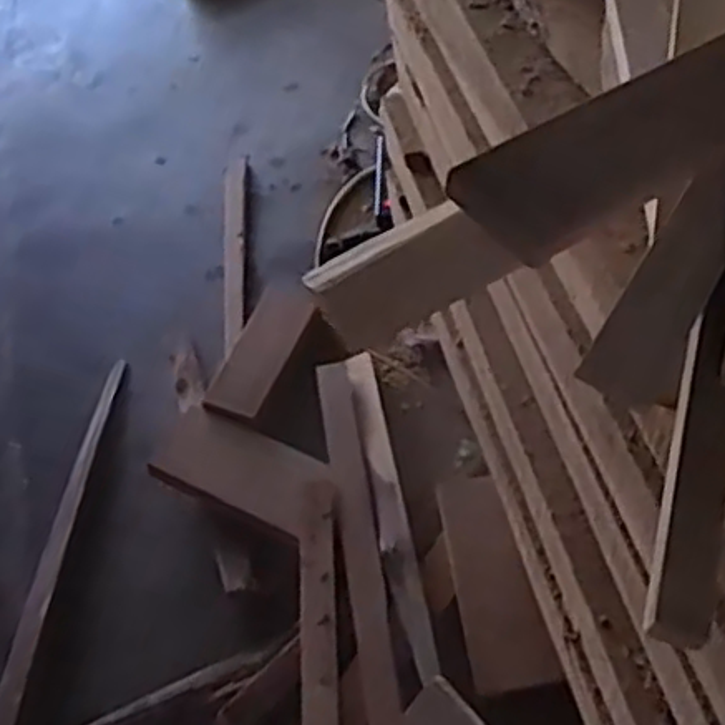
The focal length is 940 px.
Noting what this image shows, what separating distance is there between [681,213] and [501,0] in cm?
40.5

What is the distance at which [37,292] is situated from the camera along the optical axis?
1512mm

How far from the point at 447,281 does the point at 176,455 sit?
818 millimetres

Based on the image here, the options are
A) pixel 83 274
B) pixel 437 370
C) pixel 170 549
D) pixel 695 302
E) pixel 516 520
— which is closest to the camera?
pixel 695 302

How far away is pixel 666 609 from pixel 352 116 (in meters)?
1.343

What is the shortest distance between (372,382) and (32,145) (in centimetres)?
86.1

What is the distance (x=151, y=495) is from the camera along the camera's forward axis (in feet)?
4.167

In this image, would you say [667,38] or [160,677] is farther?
[160,677]

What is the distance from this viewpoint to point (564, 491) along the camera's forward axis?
3.146 feet

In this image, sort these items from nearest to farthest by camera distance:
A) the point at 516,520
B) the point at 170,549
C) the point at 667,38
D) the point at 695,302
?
the point at 695,302, the point at 667,38, the point at 516,520, the point at 170,549

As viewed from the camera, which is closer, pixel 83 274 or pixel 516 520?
pixel 516 520

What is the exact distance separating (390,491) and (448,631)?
0.622 ft

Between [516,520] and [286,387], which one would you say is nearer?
[516,520]

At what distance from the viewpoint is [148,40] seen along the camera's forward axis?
6.128ft

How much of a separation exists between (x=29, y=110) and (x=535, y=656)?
53.35 inches

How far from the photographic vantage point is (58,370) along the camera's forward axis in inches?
55.63

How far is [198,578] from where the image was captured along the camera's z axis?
3.917 ft

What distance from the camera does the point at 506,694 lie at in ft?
3.495

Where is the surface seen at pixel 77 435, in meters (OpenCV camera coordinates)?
(-0.401, 0.102, 1.347)

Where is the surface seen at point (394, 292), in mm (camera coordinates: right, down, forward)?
(18, -41, 546)

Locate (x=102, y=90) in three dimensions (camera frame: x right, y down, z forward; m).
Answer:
(-0.504, -0.527, 1.815)

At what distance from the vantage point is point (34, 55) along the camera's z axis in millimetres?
1865

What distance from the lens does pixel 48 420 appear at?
1.366 m
